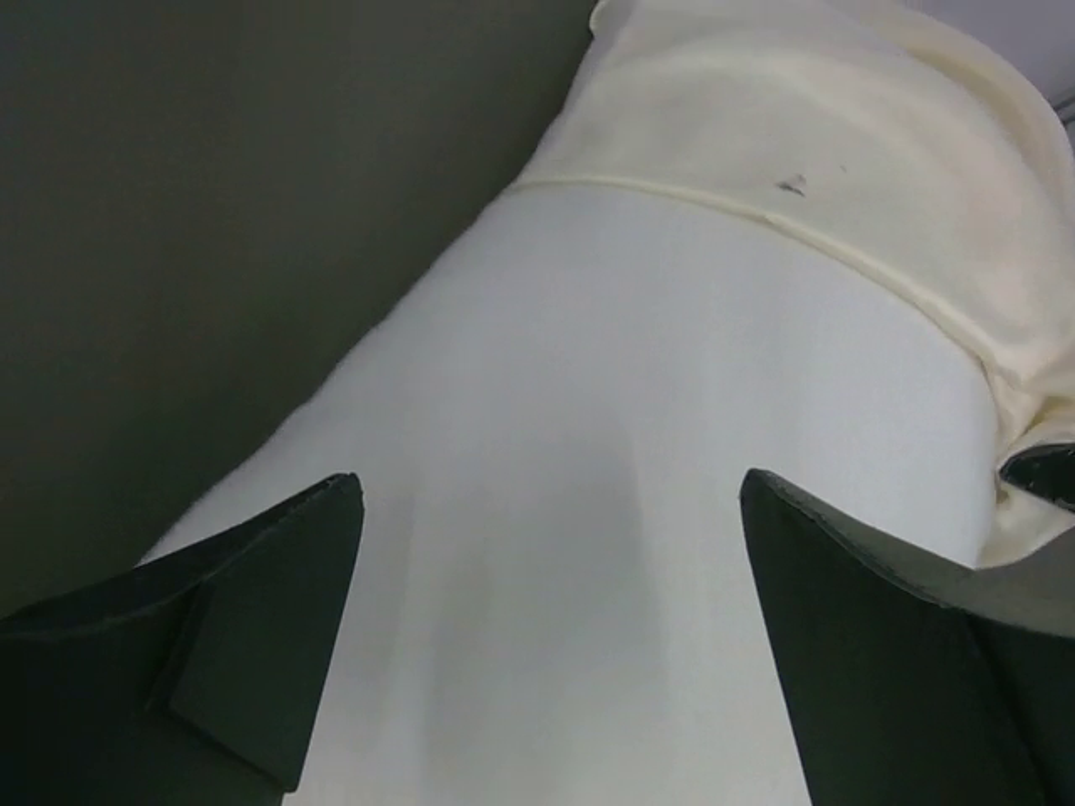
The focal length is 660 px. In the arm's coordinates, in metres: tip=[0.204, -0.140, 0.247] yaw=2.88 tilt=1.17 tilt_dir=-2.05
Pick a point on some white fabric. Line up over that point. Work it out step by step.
White fabric: pixel (867, 133)
Where the gripper would land: (438, 516)
Gap right in the image ≈ 0.194 m
Gap up in the image ≈ 0.187 m
Image right, in the arm's axes = (cos(yaw), sin(yaw)) = (cos(2.88), sin(2.88)) = (-0.966, 0.259)
Image up, in the arm's axes = (-sin(yaw), cos(yaw)) = (-0.259, -0.966)
Move = gap right × image right + gap up × image up = 0.194 × (-0.966, 0.259) + 0.187 × (-0.259, -0.966) = (-0.236, -0.130) m
Goal = tip + move = (0.204, -0.140) + (-0.236, -0.130) = (-0.032, -0.270) m
Distance to move = √((-0.236)² + (-0.130)²) = 0.269 m
Already lined up (within 0.02 m)? 0.269 ≥ 0.02, so no
